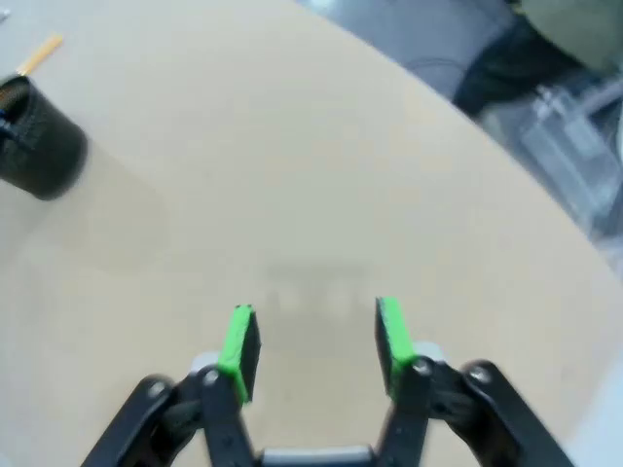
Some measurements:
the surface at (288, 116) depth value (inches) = 11.6
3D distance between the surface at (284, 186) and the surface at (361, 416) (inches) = 7.8
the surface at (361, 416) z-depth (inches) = 10.3
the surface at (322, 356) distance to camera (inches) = 10.4
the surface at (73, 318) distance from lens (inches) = 9.8
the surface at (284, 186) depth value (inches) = 11.1
